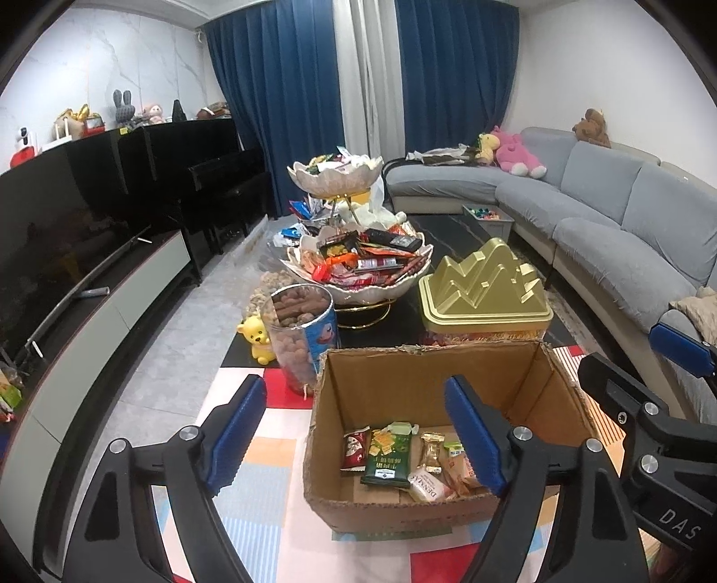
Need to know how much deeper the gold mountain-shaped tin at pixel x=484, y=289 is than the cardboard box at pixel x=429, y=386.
about 65 millimeters
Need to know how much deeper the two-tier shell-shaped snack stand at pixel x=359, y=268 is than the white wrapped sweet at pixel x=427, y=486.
about 223 millimeters
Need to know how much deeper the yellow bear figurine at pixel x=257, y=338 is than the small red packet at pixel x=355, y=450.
about 142 millimeters
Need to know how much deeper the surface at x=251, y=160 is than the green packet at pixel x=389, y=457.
about 1766 millimeters
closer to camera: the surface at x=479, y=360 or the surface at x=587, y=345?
the surface at x=479, y=360
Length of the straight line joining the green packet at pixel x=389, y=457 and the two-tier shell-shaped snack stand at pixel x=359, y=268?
about 301 millimeters
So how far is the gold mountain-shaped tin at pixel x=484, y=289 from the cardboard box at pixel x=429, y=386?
about 159 millimeters
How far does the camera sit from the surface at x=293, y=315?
about 385 millimeters
